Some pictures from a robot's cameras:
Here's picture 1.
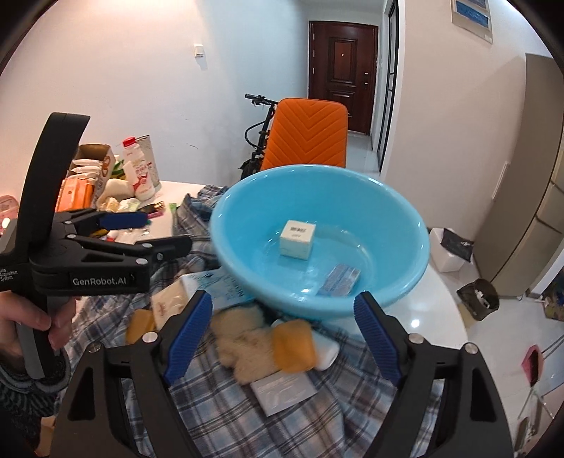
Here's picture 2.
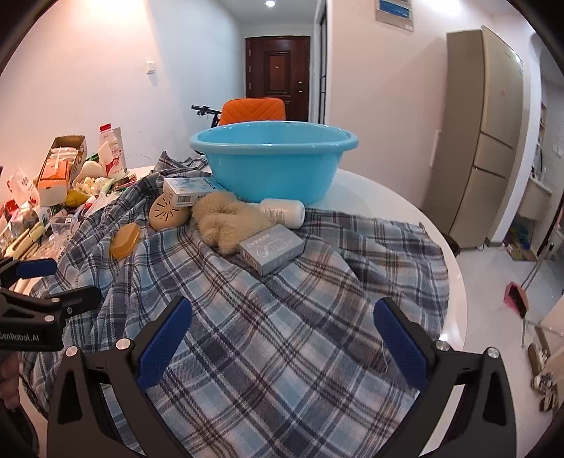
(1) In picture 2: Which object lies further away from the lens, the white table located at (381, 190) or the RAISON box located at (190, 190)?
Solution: white table
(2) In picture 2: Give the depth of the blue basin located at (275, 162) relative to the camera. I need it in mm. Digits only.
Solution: 278
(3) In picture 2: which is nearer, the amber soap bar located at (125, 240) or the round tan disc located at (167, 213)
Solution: amber soap bar
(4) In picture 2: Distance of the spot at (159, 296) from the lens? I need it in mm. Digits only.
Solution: 204
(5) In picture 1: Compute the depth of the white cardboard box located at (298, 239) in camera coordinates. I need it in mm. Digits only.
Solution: 354
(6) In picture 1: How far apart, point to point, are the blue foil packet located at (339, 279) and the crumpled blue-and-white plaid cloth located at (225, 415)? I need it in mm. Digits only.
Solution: 252
